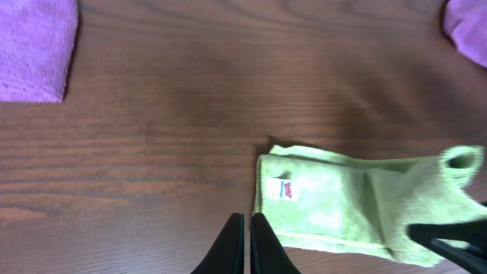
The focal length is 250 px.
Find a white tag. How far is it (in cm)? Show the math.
Location: (281, 189)
Opposite edges: (265, 187), (297, 190)
Span in the image = sqrt((297 - 265)**2 + (190 - 187)**2) = 32 px
Real span ~ 3.5 cm
Depth = focal length * real span / span in the image = 250 * 3.5 / 32 = 27.3 cm
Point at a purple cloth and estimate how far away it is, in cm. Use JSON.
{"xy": [38, 21], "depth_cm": 24.2}
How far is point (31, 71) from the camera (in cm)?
22.8
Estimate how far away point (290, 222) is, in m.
0.259
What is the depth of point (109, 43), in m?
0.280
